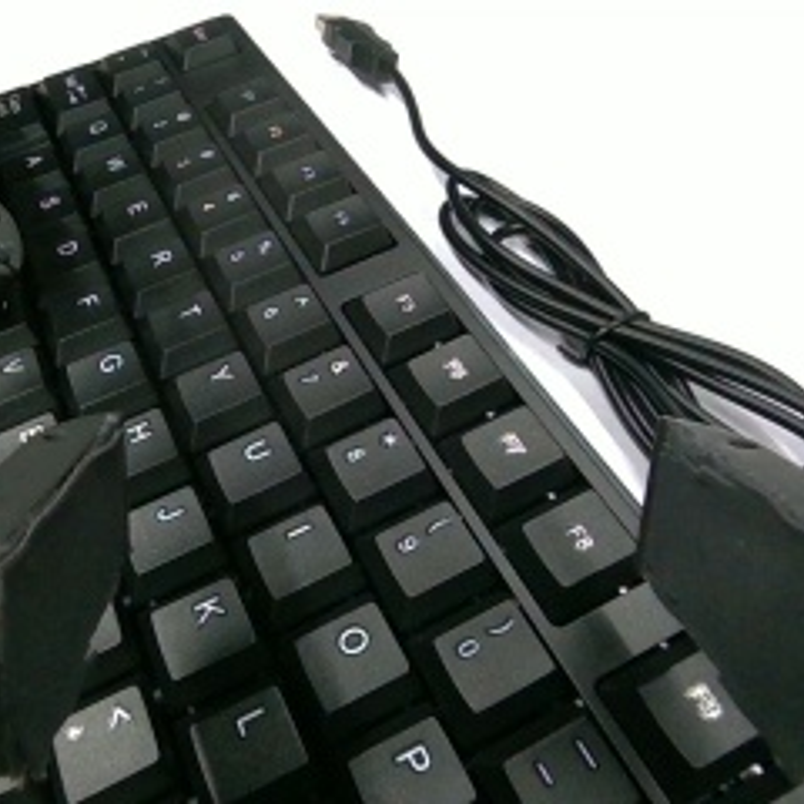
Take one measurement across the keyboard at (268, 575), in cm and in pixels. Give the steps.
Actual size ≈ 10.3 cm
Edges: (54, 755), (519, 366)
Size in the image = √((519 - 54)² + (755 - 366)²) = 606 px
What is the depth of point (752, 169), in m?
0.20
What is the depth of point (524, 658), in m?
0.11
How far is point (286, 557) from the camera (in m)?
0.12
